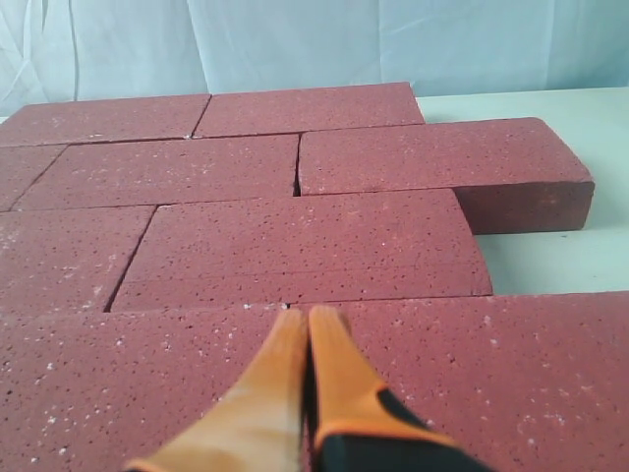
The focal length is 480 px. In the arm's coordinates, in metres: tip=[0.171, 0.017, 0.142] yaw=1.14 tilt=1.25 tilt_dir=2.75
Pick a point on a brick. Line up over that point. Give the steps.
Brick: at (472, 383)
Spot straight below the gripper: below the picture
Gap right in the picture: about 0.069 m
Gap up in the picture: about 0.061 m
Picture right, in the arm's axes = (cos(yaw), sin(yaw)) = (cos(1.14), sin(1.14)) = (0.418, 0.909)
Picture up, in the arm's axes = (-sin(yaw), cos(yaw)) = (-0.909, 0.418)
Move = gap right * picture right + gap up * picture up = 0.069 * (0.418, 0.909) + 0.061 * (-0.909, 0.418) = (-0.027, 0.088) m
Goal = tip + move = (0.171, 0.017) + (-0.027, 0.088) = (0.144, 0.105) m
Length of the move = sqrt((-0.027)^2 + 0.088^2) = 0.092 m
Already lined up (within 0.02 m)? 0.092 >= 0.02, so no
